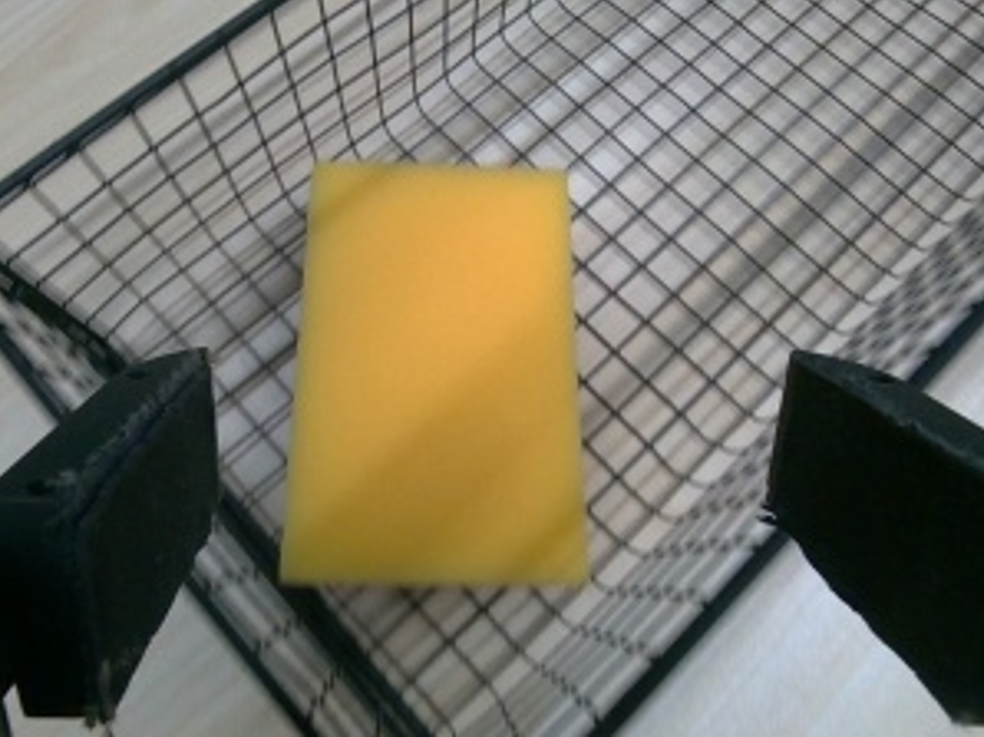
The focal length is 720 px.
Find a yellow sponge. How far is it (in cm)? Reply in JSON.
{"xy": [434, 467], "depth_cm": 15.9}
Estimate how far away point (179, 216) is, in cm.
22.2
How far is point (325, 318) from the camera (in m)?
0.171
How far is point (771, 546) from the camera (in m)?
0.114
